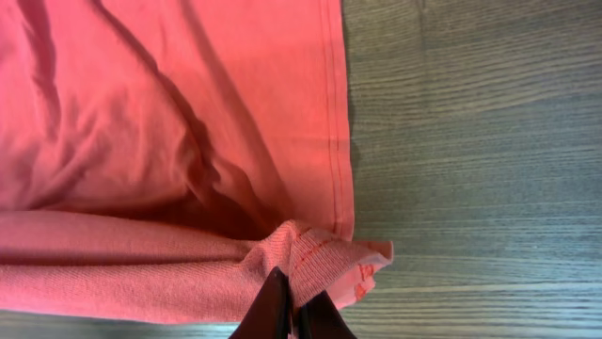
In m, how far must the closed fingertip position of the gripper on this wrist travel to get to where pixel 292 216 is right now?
0.144

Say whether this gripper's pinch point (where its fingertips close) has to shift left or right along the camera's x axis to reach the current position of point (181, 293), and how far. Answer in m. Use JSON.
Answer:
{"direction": "left", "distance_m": 0.088}

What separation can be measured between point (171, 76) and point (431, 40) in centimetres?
19.7

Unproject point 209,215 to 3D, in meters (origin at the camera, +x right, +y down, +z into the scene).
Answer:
(-0.075, 0.039, 0.258)

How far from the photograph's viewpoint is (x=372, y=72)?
0.210 meters

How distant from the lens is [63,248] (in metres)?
0.242

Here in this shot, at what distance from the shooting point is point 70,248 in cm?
24.1

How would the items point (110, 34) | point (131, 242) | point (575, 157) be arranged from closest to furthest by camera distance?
point (575, 157), point (131, 242), point (110, 34)

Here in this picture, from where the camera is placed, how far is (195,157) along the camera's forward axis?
0.252m

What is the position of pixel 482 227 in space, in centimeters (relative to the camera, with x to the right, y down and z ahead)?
(12.6, 4.0, 20.7)

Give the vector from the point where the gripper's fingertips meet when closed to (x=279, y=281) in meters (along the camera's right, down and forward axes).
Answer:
(-0.005, -0.006, -0.015)

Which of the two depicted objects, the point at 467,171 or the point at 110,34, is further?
the point at 110,34

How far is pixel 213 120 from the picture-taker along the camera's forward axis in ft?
0.802

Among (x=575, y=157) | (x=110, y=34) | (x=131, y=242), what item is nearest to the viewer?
(x=575, y=157)

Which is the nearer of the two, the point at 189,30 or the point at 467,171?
the point at 467,171

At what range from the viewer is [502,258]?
206 millimetres

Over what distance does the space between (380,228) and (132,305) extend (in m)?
0.200

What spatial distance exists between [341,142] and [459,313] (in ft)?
0.492

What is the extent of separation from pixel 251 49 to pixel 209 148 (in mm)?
84

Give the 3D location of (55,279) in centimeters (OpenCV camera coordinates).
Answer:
(-19.3, 8.8, 23.9)

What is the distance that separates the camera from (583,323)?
0.657ft

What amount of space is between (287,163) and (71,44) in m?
0.222

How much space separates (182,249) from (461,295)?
0.207 meters

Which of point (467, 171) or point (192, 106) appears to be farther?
point (192, 106)

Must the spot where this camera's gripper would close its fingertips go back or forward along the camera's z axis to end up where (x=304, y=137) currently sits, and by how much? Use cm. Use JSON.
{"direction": "forward", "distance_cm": 13.3}

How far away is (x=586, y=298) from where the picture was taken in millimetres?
197

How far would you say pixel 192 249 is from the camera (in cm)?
22.9
